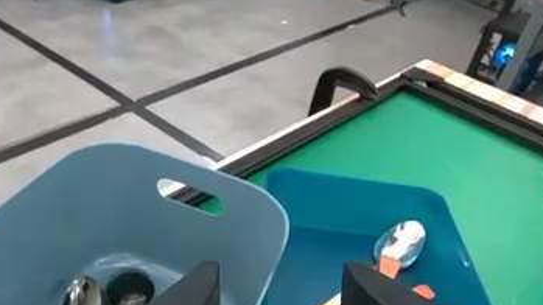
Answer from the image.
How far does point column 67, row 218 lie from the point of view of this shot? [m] About 0.383 m
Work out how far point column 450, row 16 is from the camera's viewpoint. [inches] About 157.6 in
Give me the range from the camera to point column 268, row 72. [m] About 2.697 m
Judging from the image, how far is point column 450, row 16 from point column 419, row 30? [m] About 0.543 m
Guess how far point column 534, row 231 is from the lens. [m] About 0.616 m
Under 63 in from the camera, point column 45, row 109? No
